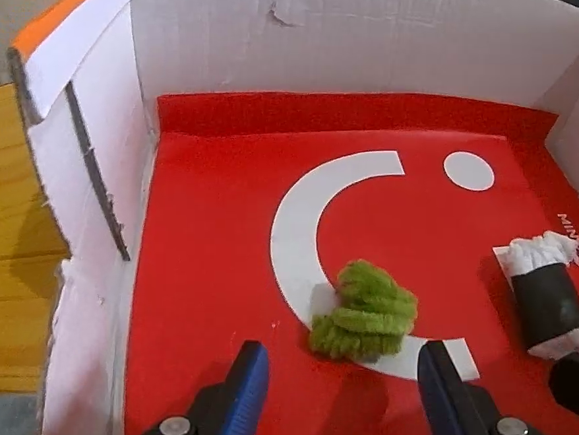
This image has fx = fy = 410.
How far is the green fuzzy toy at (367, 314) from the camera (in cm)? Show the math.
Real size ~ 3.3 cm
Edge pixels: (343, 358), (389, 276)
Size in pixels = sqrt((389 - 343)**2 + (358 - 276)**2) = 94 px
Distance = focal length * real size / size in pixels = 410 * 3.3 / 94 = 14.4 cm
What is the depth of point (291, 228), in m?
0.18
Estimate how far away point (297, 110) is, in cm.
21.5
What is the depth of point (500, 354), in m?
0.16
